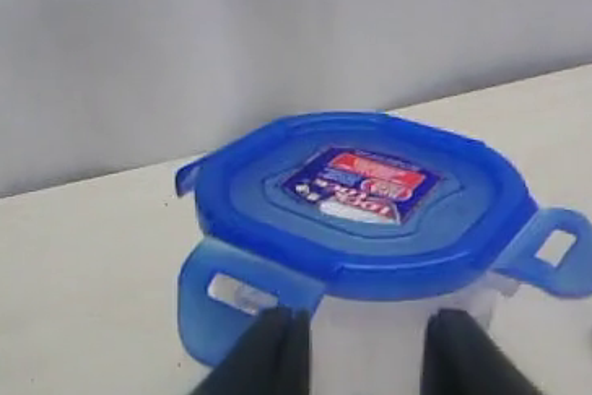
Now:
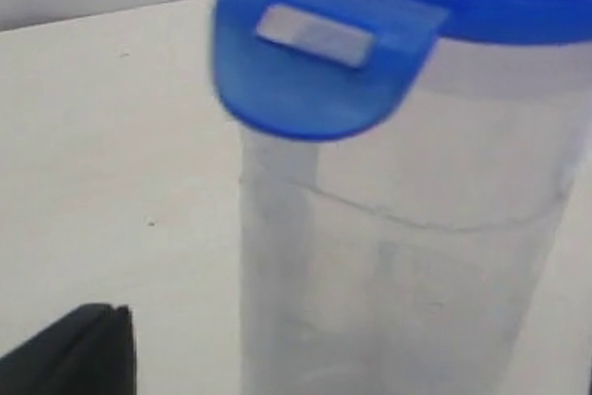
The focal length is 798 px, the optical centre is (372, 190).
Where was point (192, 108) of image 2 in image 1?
hidden
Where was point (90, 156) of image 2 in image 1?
[126, 304]
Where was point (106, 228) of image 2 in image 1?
[134, 371]
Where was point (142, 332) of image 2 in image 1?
out of view
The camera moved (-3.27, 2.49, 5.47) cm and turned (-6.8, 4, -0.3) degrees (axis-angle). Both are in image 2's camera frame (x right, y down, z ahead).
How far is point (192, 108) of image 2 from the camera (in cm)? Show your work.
In image 1: hidden, so can't triangulate
Estimated depth: about 41.4 cm
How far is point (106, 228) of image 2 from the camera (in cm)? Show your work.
In image 1: (134, 371)
Lens distortion: small
Without the rotation = (134, 371) rotated by (6.8, -4, 0.3) degrees = (77, 275)
Parallax in y = 275 - 228 = 47 px
Pixels from centre = 275 - 190 = 85 px
Depth = (focal length * move down - pixels from centre * move ahead) / parallax = (798 * 2.49 - 85 * 5.47) / 47 = (1987.02 - 464.95) / 47 = 1522.07 / 47 = 32.4 cm
